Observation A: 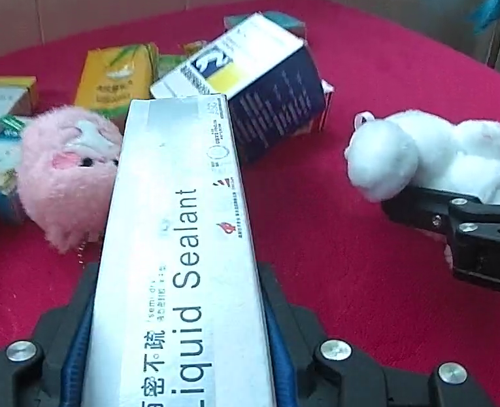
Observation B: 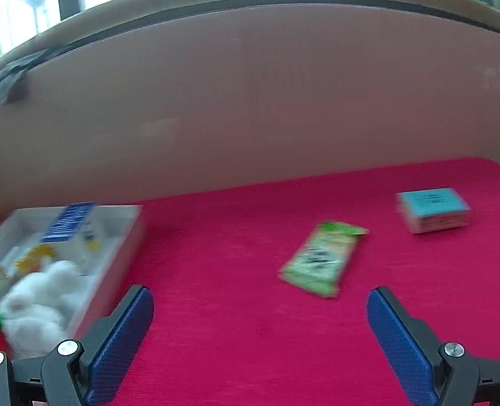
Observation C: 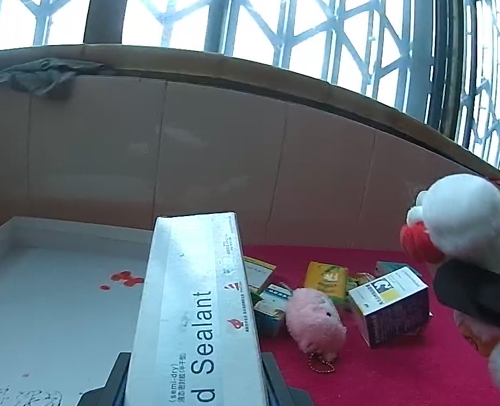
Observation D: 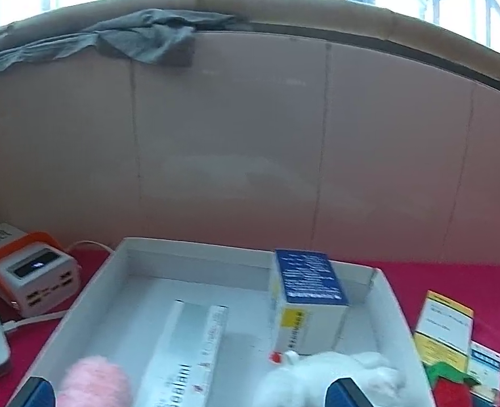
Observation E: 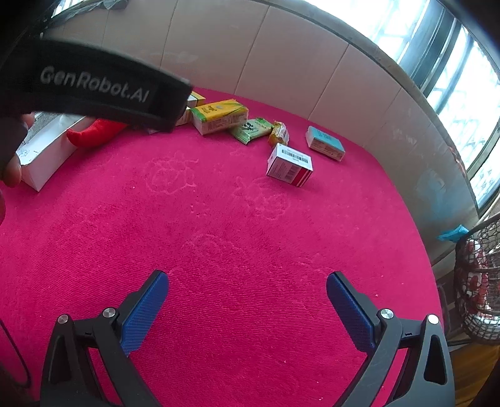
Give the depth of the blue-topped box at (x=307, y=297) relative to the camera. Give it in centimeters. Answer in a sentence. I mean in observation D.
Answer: The blue-topped box at (x=307, y=297) has a depth from the camera of 24.7 centimetres.
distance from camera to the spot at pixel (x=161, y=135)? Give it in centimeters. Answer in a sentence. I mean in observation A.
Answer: Relative to the camera, the spot at pixel (x=161, y=135) sits at a depth of 14.7 centimetres.
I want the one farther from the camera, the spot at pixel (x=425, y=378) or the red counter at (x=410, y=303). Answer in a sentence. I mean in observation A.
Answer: Comparing the red counter at (x=410, y=303) and the spot at pixel (x=425, y=378), the more distant object is the red counter at (x=410, y=303).
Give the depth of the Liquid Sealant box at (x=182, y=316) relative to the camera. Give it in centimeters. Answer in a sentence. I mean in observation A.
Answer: The range from the camera to the Liquid Sealant box at (x=182, y=316) is 9.3 centimetres.
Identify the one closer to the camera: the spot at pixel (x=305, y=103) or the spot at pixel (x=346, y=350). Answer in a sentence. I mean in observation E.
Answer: Of the spot at pixel (x=305, y=103) and the spot at pixel (x=346, y=350), nearest the camera position is the spot at pixel (x=346, y=350).
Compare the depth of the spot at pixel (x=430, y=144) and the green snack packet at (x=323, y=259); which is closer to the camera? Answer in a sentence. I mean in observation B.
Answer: In the depth comparison of the spot at pixel (x=430, y=144) and the green snack packet at (x=323, y=259), the closer one is the green snack packet at (x=323, y=259).
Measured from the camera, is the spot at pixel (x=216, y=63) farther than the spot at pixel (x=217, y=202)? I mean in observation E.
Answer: yep
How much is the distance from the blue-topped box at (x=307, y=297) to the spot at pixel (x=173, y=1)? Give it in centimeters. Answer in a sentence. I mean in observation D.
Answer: distance from the blue-topped box at (x=307, y=297) to the spot at pixel (x=173, y=1) is roughly 31.9 centimetres
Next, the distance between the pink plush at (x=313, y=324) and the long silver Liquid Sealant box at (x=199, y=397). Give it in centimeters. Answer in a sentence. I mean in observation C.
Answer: The actual distance between the pink plush at (x=313, y=324) and the long silver Liquid Sealant box at (x=199, y=397) is close to 22.0 centimetres.
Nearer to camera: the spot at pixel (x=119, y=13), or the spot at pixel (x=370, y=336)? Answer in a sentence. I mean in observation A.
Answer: When the spot at pixel (x=119, y=13) and the spot at pixel (x=370, y=336) are compared by distance to the camera, the closer is the spot at pixel (x=370, y=336).
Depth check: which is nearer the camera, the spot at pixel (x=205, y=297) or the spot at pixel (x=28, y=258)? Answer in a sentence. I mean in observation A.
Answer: Out of the spot at pixel (x=205, y=297) and the spot at pixel (x=28, y=258), closest to the camera is the spot at pixel (x=205, y=297).
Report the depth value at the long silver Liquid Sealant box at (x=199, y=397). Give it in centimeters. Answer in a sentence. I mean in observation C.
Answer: The depth at the long silver Liquid Sealant box at (x=199, y=397) is 8.1 centimetres.
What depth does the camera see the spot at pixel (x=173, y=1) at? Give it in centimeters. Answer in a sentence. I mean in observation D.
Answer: In camera coordinates, the spot at pixel (x=173, y=1) has a depth of 32.4 centimetres.
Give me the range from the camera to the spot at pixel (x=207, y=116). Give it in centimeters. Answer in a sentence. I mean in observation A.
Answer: The spot at pixel (x=207, y=116) is at a depth of 15.7 centimetres.
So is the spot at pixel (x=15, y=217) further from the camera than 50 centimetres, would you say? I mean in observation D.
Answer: nope
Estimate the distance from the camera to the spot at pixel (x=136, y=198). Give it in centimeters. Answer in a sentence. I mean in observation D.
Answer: The picture puts the spot at pixel (x=136, y=198) at a depth of 37.3 centimetres.
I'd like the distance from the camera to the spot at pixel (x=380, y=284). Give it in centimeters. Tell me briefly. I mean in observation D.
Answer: The depth of the spot at pixel (x=380, y=284) is 30.9 centimetres.
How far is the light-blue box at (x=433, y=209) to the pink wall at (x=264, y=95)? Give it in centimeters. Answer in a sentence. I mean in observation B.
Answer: A string stretched from the light-blue box at (x=433, y=209) to the pink wall at (x=264, y=95) would measure 25.5 centimetres.
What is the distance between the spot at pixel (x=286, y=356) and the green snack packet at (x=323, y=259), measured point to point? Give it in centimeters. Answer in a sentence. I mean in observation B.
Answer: The distance from the spot at pixel (x=286, y=356) to the green snack packet at (x=323, y=259) is 10.2 centimetres.
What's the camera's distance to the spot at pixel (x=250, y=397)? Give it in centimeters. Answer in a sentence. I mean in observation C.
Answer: Looking through the camera, the spot at pixel (x=250, y=397) is about 8.3 centimetres away.
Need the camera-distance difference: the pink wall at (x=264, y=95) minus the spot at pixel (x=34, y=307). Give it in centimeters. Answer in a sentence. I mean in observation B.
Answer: Behind the spot at pixel (x=34, y=307), at a greater camera distance, sits the pink wall at (x=264, y=95), by 17.8 centimetres.
